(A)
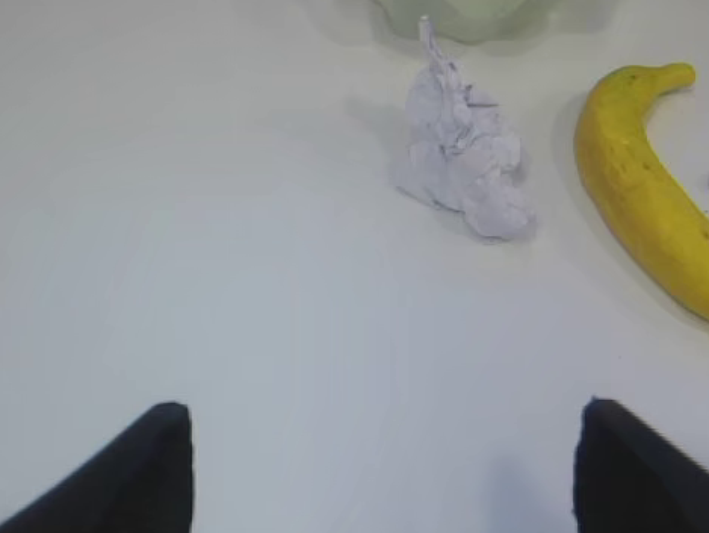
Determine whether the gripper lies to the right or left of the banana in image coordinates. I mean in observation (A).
left
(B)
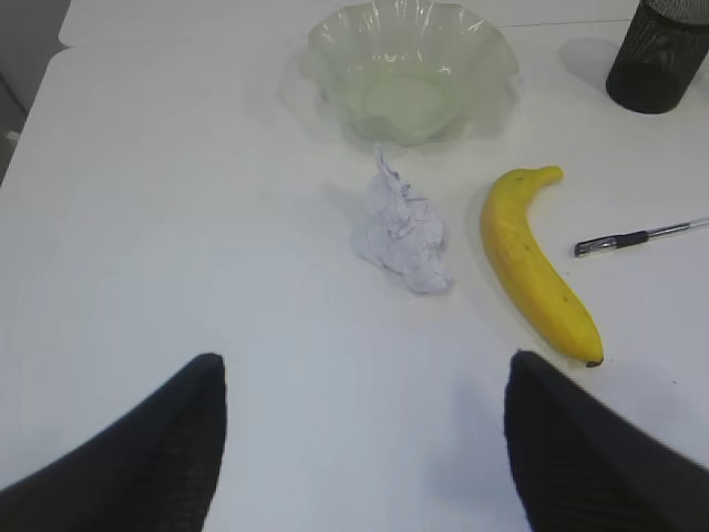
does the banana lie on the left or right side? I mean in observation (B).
right
